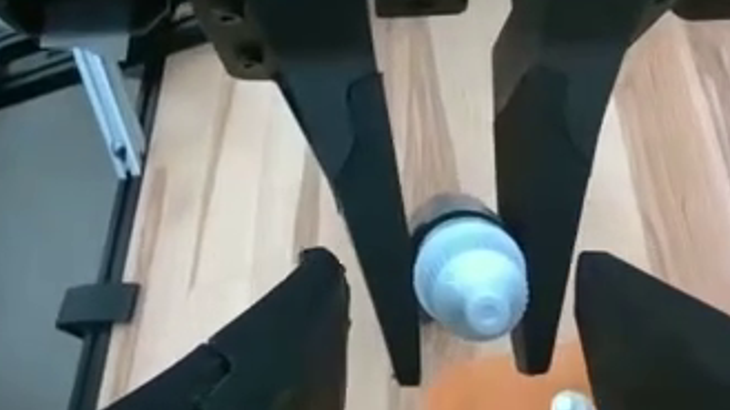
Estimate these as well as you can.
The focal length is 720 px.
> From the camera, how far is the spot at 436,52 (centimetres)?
Estimated at 45.2 centimetres.
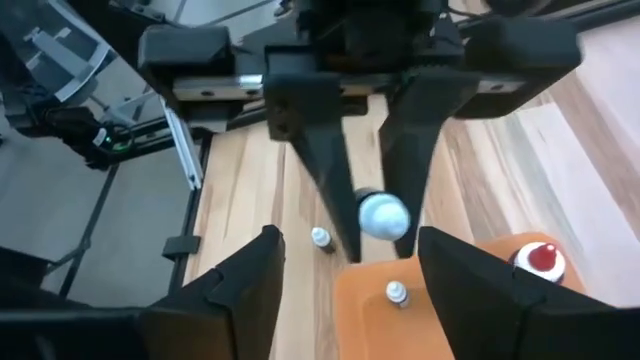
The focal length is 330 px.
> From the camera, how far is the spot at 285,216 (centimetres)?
Estimated at 43.1 centimetres.
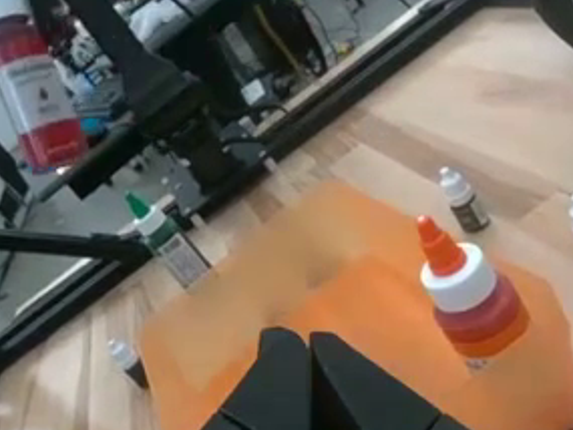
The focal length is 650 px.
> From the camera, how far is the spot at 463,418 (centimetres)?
Estimated at 26.6 centimetres.
